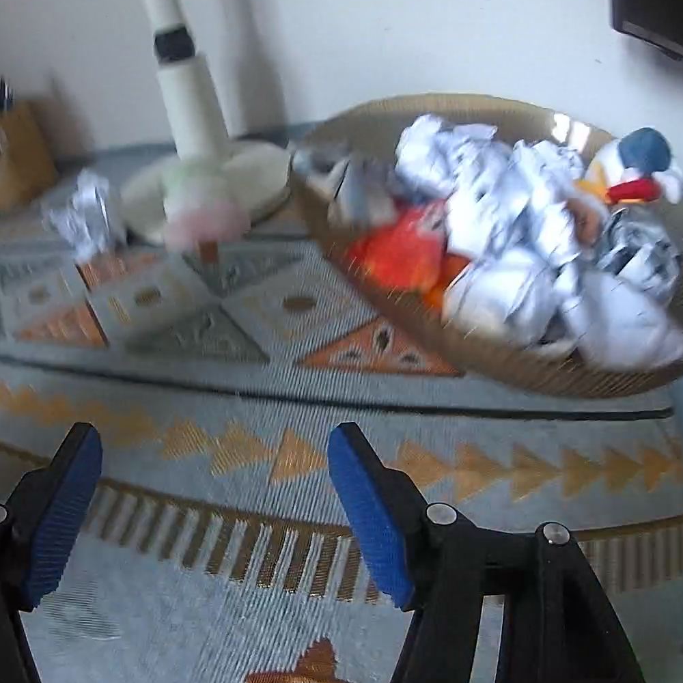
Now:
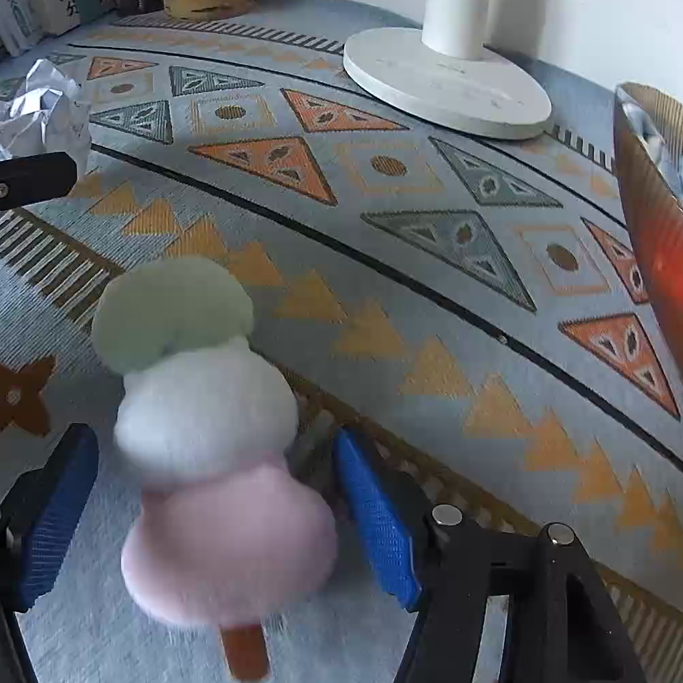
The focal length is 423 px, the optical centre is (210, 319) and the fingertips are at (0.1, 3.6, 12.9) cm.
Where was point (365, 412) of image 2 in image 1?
[138, 482]
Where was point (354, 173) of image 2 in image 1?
[122, 314]
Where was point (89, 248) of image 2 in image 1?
out of view
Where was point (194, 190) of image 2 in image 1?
[19, 367]
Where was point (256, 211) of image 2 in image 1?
[58, 369]
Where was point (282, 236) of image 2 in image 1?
[75, 382]
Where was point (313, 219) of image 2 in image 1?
[94, 362]
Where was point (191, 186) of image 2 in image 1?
[17, 365]
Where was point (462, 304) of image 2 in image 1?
[201, 383]
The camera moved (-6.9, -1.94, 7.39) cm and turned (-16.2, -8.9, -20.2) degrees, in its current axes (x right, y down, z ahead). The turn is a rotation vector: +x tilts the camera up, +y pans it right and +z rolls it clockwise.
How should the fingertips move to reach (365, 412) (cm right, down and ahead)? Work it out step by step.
Same point in image 1: (138, 482)
Lens distortion: too large to triangulate
Depth: about 12.8 cm
Right of the camera: about 5.0 cm
Down from the camera: about 3.0 cm
Offset = (right, down, depth) - fingertips = (5.0, 3.0, 12.8) - (0.1, 3.6, 12.9) = (4.9, -0.6, -0.1) cm
Between the fingers? maybe
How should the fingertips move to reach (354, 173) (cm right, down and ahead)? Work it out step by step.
Same point in image 1: (122, 314)
Lens distortion: too large to triangulate
Depth: about 19.0 cm
Right of the camera: about 7.1 cm
Down from the camera: about -7.1 cm
Offset = (right, down, depth) - fingertips = (7.1, -7.1, 19.0) - (0.1, 3.6, 12.9) = (7.0, -10.7, 6.1) cm
Between the fingers? no
